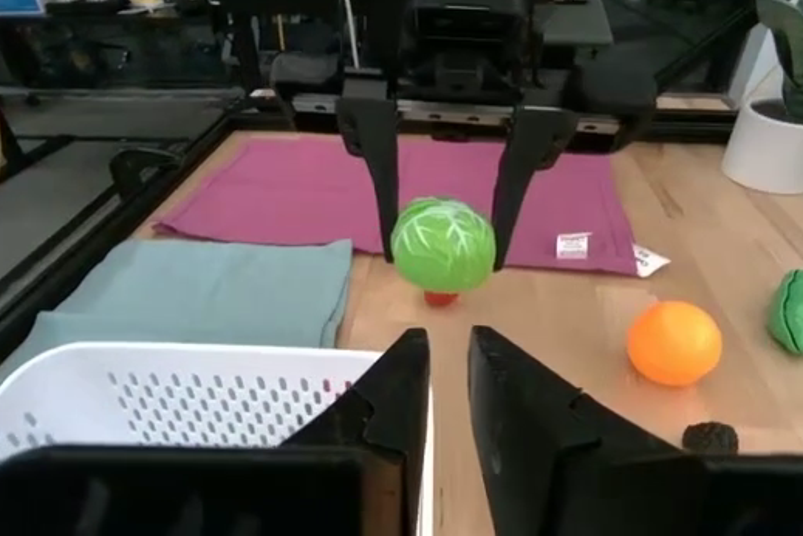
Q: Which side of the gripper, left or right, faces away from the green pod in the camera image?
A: left
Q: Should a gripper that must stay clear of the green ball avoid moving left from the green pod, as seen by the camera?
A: yes
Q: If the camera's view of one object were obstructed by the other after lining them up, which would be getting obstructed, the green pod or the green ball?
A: the green pod
